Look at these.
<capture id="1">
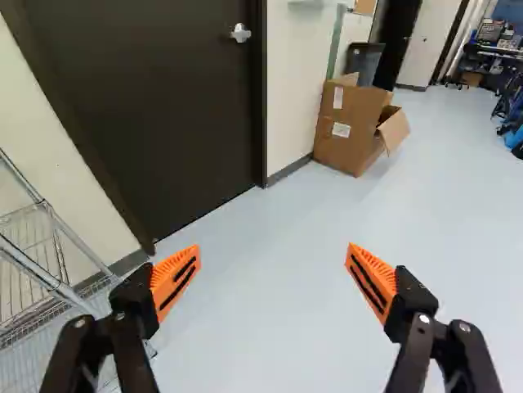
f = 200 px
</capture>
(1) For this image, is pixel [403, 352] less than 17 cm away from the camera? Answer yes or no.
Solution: Yes
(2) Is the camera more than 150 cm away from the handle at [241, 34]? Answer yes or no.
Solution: No
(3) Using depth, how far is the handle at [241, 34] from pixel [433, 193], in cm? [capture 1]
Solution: 175
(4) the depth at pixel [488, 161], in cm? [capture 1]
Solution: 199
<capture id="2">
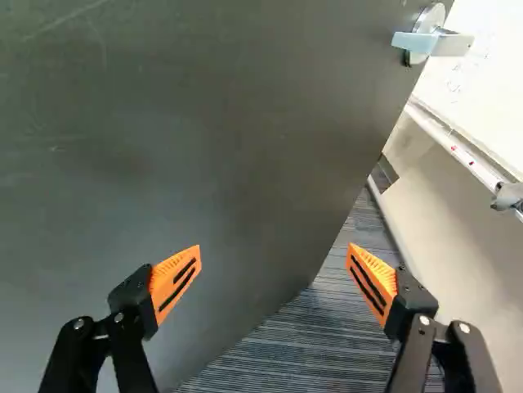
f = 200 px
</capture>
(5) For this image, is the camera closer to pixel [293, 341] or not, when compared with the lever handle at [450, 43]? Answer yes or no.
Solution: No
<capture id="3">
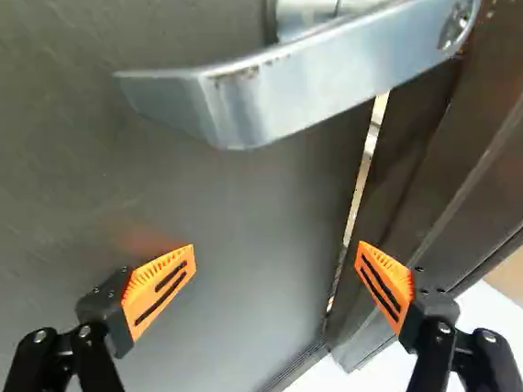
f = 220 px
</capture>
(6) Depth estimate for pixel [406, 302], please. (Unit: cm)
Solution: 11
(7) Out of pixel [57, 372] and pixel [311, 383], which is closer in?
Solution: pixel [57, 372]
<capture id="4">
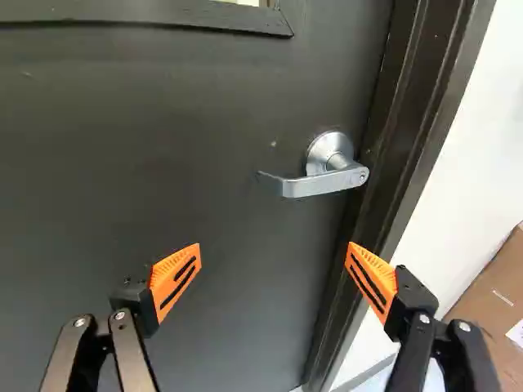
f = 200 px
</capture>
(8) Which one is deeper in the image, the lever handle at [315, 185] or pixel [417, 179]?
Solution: pixel [417, 179]
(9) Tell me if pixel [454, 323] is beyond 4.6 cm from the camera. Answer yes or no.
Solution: Yes
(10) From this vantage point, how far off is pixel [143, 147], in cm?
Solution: 21
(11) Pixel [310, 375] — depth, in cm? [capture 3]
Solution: 76
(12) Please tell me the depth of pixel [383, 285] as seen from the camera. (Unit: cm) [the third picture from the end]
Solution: 12
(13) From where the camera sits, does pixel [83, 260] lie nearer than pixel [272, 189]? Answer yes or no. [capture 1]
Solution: Yes
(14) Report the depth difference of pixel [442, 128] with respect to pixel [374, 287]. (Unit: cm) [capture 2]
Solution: 75
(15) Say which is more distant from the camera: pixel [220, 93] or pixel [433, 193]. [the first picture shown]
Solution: pixel [433, 193]
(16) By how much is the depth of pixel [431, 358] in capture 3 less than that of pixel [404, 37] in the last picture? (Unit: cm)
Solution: 14
